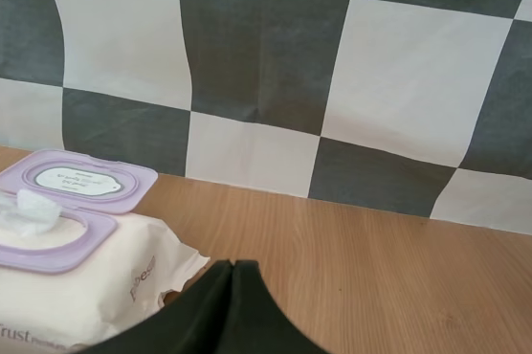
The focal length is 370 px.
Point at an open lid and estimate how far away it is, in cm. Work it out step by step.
Position in the image: (77, 180)
Edges: (10, 167), (144, 194)
Size in pixels = sqrt((144 - 10)**2 + (194 - 167)**2) = 137 px
Actual size ~ 11.1 cm
Depth = focal length * actual size / size in pixels = 370 * 11.1 / 137 = 30.0 cm
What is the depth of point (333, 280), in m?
0.341
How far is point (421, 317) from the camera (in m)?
0.318
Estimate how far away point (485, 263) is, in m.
0.398
